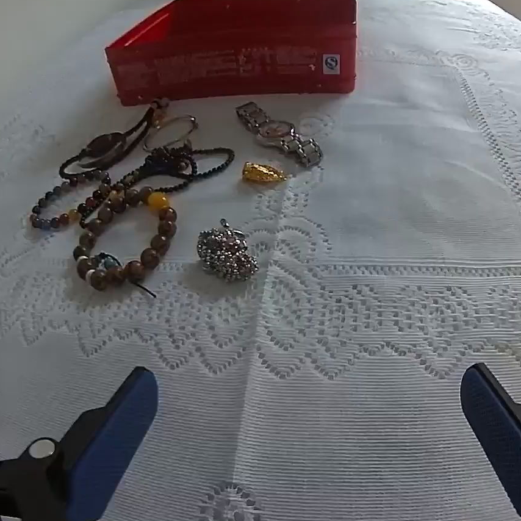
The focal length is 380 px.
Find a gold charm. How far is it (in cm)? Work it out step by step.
Pixel: (260, 174)
Opposite edges: (243, 171), (287, 177)
Apparent span = √((287 - 243)² + (177 - 171)²) = 44 px
Real span ≈ 3.0 cm
Depth = focal length × real span / apparent span = 380 × 3.0 / 44 = 25.9 cm
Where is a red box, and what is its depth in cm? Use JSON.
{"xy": [264, 39], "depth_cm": 28.0}
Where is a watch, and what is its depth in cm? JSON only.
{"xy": [280, 135], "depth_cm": 26.4}
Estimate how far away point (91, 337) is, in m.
0.171
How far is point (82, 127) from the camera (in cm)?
31.8
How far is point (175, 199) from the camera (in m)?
0.233
